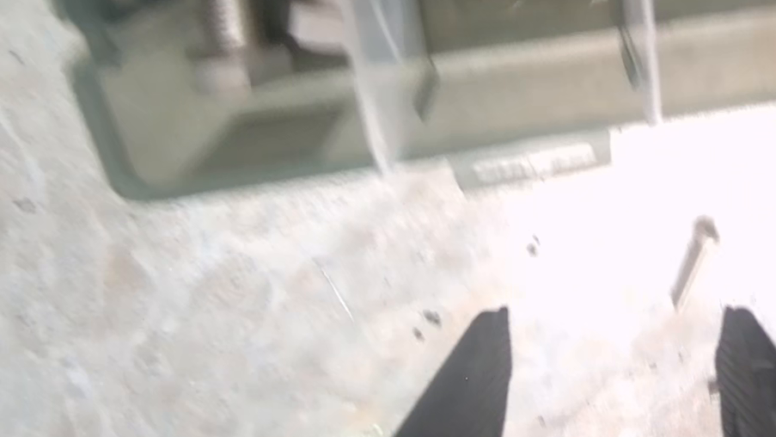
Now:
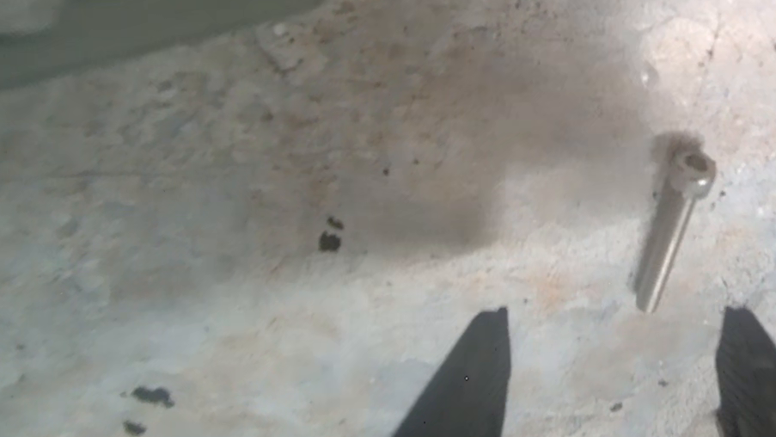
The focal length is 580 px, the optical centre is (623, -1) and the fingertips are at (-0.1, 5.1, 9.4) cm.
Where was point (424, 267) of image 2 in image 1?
[571, 271]
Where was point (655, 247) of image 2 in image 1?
[684, 275]
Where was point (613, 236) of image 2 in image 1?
[664, 268]
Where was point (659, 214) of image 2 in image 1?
[689, 257]
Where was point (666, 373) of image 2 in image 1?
[683, 351]
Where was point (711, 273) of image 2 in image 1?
[712, 297]
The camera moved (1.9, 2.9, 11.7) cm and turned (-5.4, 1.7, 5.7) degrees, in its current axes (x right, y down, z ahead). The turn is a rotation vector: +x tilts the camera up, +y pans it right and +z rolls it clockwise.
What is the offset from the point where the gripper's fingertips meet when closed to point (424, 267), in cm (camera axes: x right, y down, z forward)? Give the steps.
Match in image 1: (571, 271)
Lens distortion: small
Corrected for the turn = (571, 271) rotated by (5.4, -1.7, -5.7) degrees = (580, 212)
Parallax in x = 580 - 424 = 156 px
Pixels from centre = 580 - 623 = -43 px
Depth = (focal length * move right - pixels from centre * move ahead) / parallax = (580 * 1.9 - (-43) * 11.7) / 156 = (1102 - (-503.1)) / 156 = 1605.1 / 156 = 10.3 cm
Right of the camera ≈ -3.5 cm
Down from the camera ≈ 4.4 cm
Offset = (right, down, depth) - fingertips = (-3.5, 4.4, 10.3) - (-0.1, 5.1, 9.4) = (-3.4, -0.7, 0.9) cm
Between the fingers? maybe
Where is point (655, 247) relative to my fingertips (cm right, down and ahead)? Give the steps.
Match in image 1: (684, 275)
Lens distortion: small, but non-square pixels can throw off triangulation
Estimated depth ≈ 11.4 cm
Right of the camera ≈ 0.6 cm
Down from the camera ≈ 4.6 cm
Offset = (right, down, depth) - fingertips = (0.6, 4.6, 11.4) - (-0.1, 5.1, 9.4) = (0.7, -0.5, 2.0) cm
Between the fingers? no
